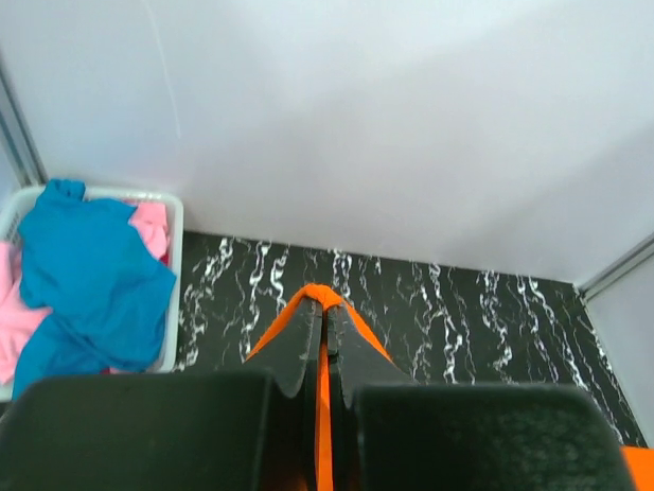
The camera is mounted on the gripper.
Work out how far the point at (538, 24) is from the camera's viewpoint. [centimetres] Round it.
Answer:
52
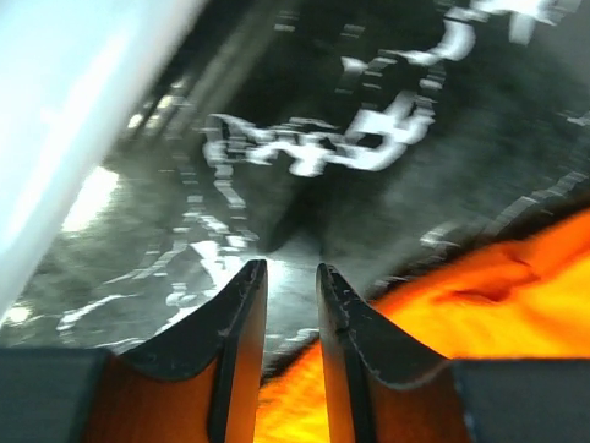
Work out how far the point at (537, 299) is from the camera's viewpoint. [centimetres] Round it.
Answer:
15
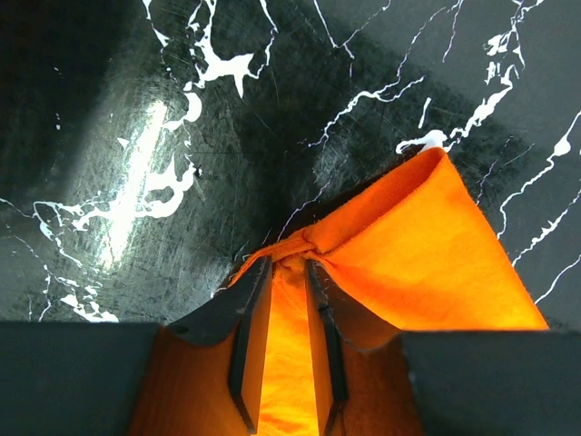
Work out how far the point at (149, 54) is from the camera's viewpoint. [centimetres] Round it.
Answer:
12
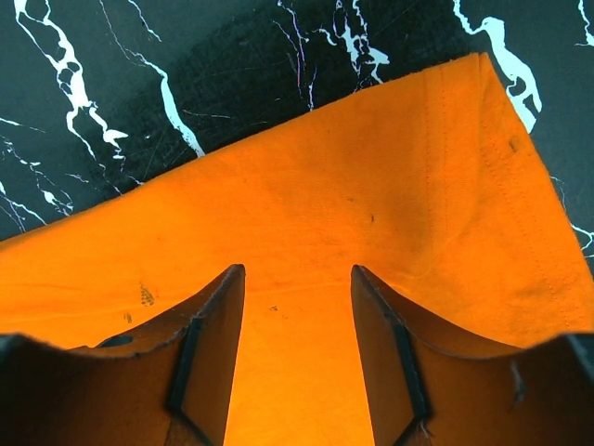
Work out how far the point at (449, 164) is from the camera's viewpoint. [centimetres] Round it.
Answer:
15
